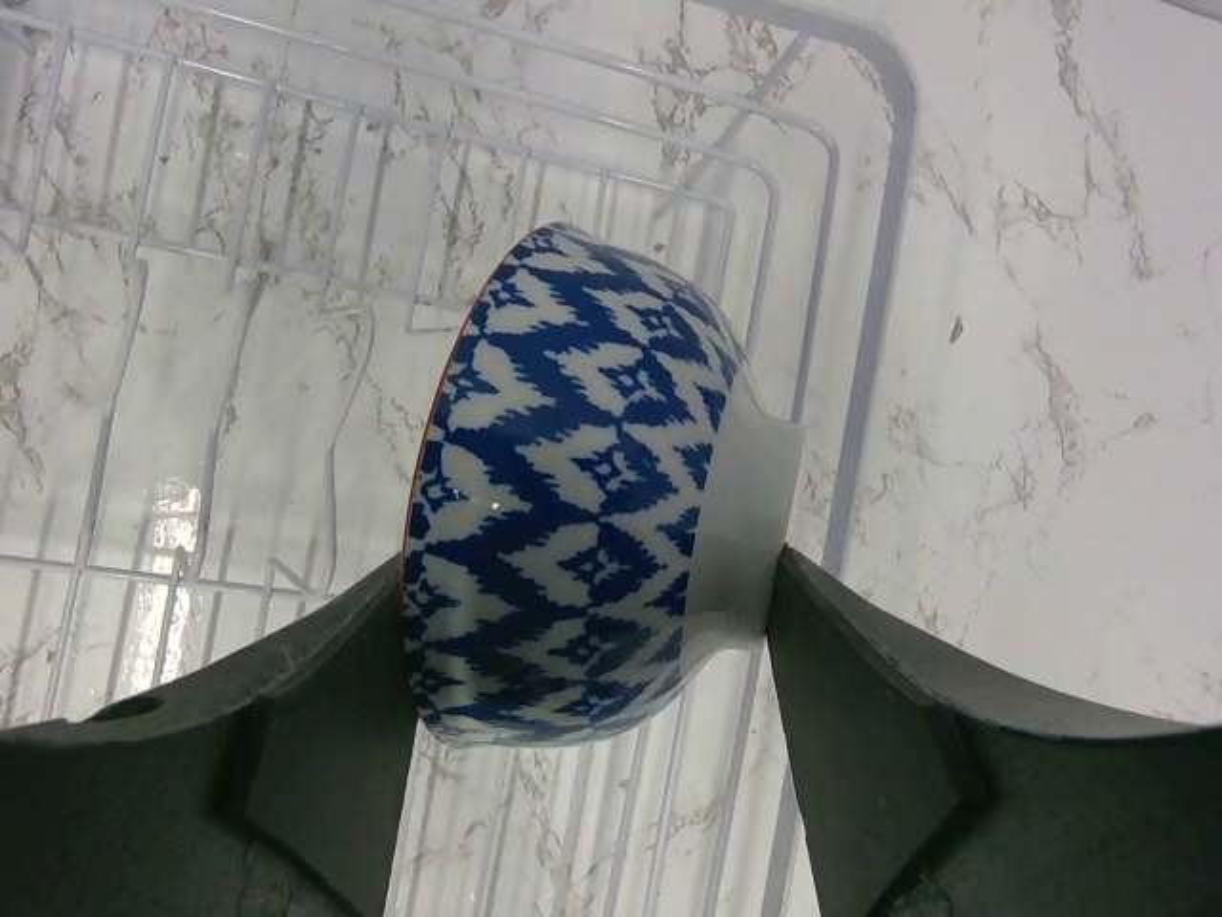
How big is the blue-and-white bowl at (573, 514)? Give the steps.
Actual size ≈ 9.1 cm
Edge pixels: (549, 746), (651, 259)
Apparent size = √((651 - 549)² + (746 - 259)²) = 498 px
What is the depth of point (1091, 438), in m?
0.351
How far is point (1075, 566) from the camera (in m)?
0.351
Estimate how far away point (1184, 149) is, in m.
0.358
